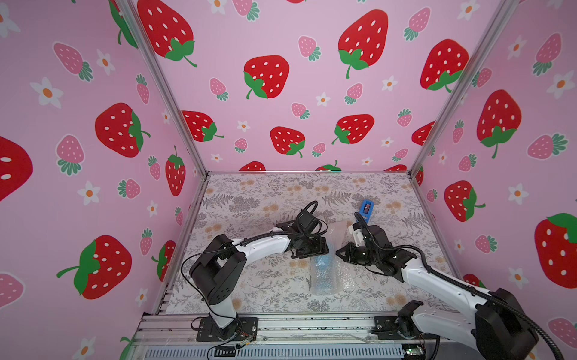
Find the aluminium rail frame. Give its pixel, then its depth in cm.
(289, 328), 77.0 cm
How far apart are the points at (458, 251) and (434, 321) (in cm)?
48.7
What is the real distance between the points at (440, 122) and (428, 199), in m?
0.388
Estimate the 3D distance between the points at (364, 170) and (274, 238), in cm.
85.7
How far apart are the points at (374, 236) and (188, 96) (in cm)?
93.0
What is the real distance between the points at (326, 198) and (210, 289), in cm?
76.4
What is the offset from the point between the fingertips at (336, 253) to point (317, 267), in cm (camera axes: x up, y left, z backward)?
-4.5, 7.5, 2.5
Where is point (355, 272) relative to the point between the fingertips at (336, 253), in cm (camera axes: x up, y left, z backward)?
-8.8, -8.4, -4.3
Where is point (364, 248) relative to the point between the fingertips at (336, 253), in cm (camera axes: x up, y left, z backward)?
4.5, -7.5, 10.7
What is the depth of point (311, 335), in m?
0.744
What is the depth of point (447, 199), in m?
0.989
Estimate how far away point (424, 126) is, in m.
1.056
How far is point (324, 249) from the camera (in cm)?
78.5
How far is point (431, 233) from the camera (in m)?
1.000
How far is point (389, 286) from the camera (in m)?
0.848
